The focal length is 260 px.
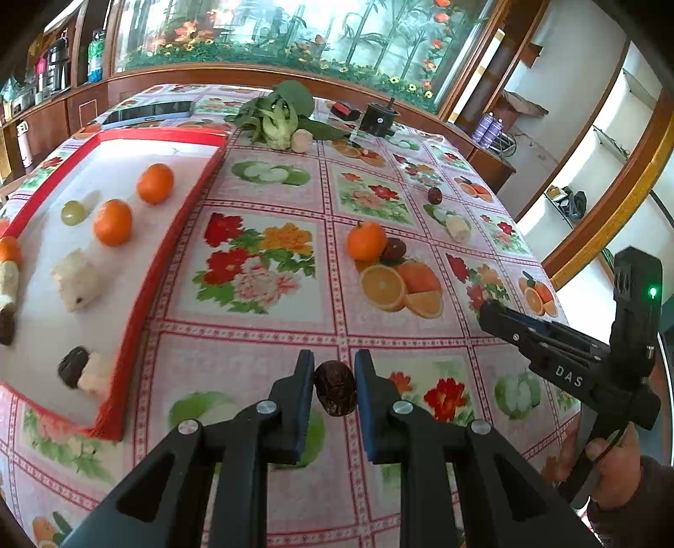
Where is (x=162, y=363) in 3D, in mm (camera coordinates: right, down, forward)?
(-99, 42, 122)

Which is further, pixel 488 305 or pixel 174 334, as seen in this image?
pixel 488 305

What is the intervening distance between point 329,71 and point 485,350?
4.252ft

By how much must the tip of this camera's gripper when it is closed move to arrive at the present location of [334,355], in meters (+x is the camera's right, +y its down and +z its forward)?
(0.001, 0.007, 0.031)

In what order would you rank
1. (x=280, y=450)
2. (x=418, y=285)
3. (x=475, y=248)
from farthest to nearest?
(x=475, y=248) > (x=418, y=285) > (x=280, y=450)

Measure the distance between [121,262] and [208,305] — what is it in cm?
8.1

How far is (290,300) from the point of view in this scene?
0.175 meters

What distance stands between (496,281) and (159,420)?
35.5 centimetres

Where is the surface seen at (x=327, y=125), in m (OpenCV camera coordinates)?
(-0.009, -0.292, 0.392)

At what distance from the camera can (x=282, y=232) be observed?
0.209 m

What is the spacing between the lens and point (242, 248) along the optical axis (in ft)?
0.613

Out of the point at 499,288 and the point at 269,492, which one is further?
the point at 499,288

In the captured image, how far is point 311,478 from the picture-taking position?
4.44 inches

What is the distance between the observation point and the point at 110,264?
0.452 feet

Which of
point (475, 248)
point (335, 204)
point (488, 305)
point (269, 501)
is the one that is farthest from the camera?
point (475, 248)

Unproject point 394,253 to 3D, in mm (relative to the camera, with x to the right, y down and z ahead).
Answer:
(53, -32, 219)

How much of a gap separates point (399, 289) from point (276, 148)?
0.225 meters

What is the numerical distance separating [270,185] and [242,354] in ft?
0.567

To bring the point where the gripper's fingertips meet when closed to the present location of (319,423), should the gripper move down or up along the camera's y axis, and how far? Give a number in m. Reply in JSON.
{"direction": "down", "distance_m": 0.041}

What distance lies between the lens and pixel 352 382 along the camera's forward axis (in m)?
0.110

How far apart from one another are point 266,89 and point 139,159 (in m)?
0.386

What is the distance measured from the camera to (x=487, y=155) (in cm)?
115.3

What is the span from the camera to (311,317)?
0.567 ft

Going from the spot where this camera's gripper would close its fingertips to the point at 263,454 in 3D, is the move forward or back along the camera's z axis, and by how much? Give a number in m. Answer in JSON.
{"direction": "back", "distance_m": 0.071}

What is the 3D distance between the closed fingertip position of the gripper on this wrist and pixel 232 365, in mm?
59

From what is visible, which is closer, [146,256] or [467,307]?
[146,256]

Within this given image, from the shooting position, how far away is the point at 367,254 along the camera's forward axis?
200mm
